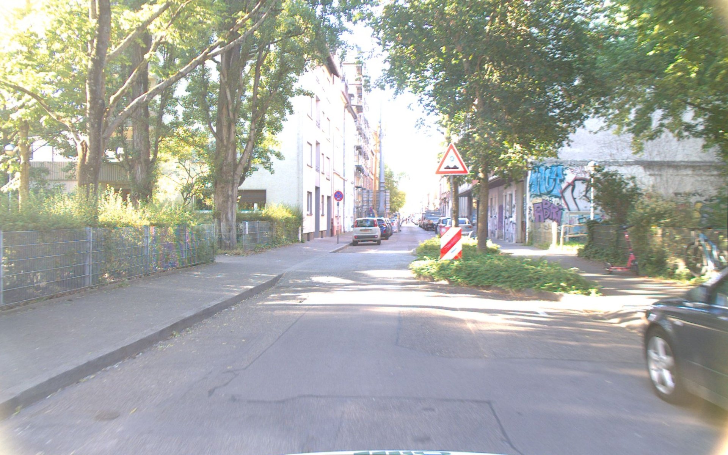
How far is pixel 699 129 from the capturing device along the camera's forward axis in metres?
18.4

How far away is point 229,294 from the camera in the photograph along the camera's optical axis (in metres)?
11.9

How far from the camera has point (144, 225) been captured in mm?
13657

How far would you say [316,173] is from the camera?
3869cm

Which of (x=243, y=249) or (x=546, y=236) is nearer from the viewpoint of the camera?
(x=243, y=249)

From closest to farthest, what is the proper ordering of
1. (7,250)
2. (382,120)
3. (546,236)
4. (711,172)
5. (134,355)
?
(134,355) → (7,250) → (546,236) → (711,172) → (382,120)

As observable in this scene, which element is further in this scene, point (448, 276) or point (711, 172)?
point (711, 172)

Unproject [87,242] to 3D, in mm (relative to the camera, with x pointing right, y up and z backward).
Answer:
(-5151, -327, -11138)

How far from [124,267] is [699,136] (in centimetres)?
1687

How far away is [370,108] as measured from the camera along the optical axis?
7628 cm

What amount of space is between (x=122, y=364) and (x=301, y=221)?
2670cm

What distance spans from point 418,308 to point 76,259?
6094 millimetres

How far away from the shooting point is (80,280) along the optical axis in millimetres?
11331

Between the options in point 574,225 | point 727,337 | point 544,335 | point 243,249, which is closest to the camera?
point 727,337

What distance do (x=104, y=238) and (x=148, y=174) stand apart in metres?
13.6

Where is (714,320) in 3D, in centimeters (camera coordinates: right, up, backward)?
(258, -69, -458)

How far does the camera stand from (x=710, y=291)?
4.73m

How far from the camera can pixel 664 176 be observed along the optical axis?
3097cm

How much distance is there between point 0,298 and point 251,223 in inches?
580

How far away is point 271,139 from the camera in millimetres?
27625

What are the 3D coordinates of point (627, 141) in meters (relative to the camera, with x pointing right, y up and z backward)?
(13.10, 3.98, -31.17)

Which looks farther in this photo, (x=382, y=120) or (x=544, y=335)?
(x=382, y=120)

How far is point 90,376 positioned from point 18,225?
14.1 feet
